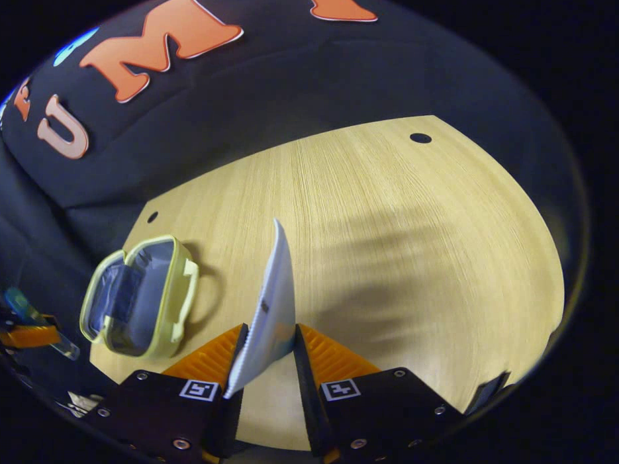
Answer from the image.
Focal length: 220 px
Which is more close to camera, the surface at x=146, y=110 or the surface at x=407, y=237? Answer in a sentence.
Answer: The surface at x=407, y=237 is closer.
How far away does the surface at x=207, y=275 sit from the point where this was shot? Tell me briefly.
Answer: Around 36.6cm.
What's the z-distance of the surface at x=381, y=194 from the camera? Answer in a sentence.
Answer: The surface at x=381, y=194 sits about 36.3cm away.
